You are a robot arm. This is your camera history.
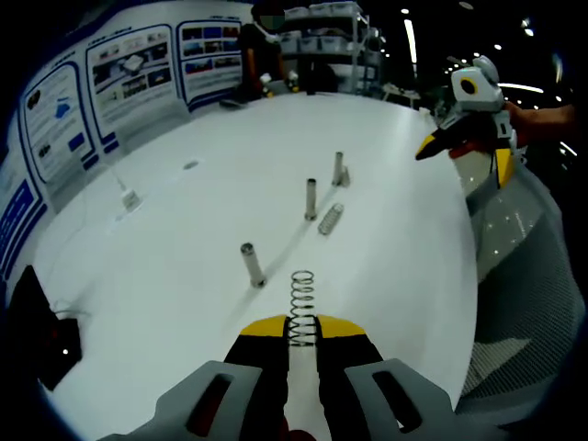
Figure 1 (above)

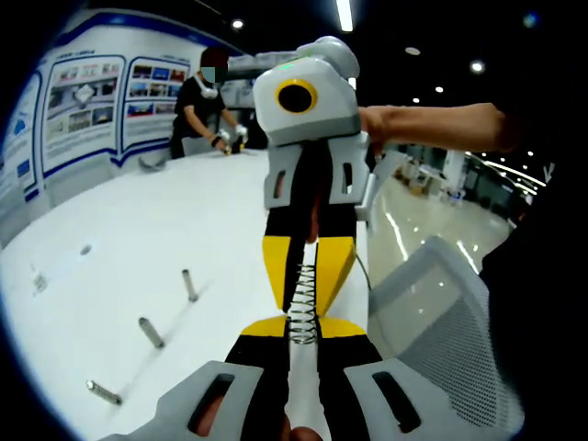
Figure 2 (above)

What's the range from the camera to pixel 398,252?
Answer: 2.005 metres
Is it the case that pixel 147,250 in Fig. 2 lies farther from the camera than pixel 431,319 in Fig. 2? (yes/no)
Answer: yes
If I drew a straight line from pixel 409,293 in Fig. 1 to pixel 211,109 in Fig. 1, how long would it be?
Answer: 2.597 metres
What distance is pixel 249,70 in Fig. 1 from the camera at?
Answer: 1.056 metres
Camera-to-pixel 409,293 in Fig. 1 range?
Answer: 0.178 metres
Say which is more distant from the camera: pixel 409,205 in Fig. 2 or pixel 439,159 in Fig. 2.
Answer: pixel 439,159 in Fig. 2
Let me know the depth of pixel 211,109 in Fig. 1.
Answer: 1.939 metres
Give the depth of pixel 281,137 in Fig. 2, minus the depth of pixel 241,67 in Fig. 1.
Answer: -1.776 metres
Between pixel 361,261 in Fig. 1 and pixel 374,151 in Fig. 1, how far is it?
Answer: 0.334 metres
